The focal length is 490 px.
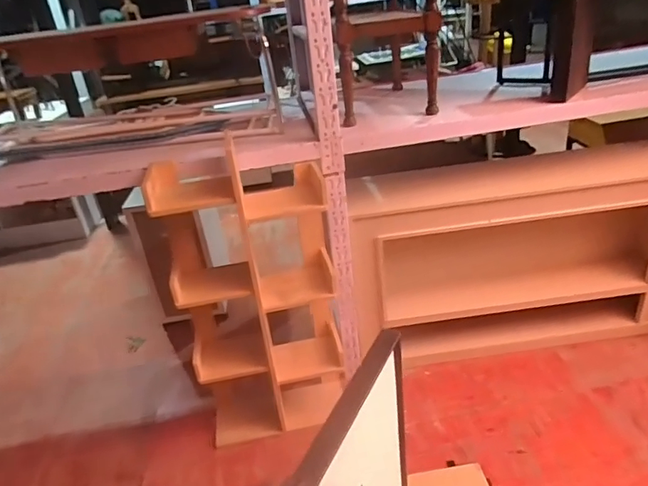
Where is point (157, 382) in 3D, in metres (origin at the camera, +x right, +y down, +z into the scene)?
(-0.794, 0.665, 2.318)

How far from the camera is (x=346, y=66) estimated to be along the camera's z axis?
1.69 meters

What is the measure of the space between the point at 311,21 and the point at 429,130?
0.54 meters

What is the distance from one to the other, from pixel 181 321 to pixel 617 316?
6.830 ft

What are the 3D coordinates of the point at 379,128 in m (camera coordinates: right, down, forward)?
(0.193, -0.394, 1.676)

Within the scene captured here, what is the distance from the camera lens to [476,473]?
2.912 feet

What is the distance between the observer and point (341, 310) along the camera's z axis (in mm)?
2006

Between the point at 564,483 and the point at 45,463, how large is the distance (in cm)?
184.8

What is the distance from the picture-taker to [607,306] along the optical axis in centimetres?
210.9

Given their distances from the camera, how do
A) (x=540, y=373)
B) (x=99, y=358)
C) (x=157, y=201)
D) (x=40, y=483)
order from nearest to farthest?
(x=157, y=201) → (x=40, y=483) → (x=540, y=373) → (x=99, y=358)

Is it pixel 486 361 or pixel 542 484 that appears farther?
pixel 486 361

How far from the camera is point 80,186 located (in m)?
1.51

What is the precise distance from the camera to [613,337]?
2049 millimetres

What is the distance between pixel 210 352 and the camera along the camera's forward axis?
74.14 inches

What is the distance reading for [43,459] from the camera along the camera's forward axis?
183.7cm

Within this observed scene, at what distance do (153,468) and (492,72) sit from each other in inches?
83.52

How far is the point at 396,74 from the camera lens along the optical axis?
2.10 metres

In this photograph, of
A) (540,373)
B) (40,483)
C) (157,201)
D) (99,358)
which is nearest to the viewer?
(157,201)

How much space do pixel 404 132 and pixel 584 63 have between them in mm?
690

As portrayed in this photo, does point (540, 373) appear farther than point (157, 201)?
Yes

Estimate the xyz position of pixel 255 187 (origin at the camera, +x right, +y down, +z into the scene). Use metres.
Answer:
(-0.238, -0.194, 1.681)

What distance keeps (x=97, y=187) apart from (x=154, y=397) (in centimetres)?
116.0

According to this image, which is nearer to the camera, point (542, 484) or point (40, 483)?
point (542, 484)
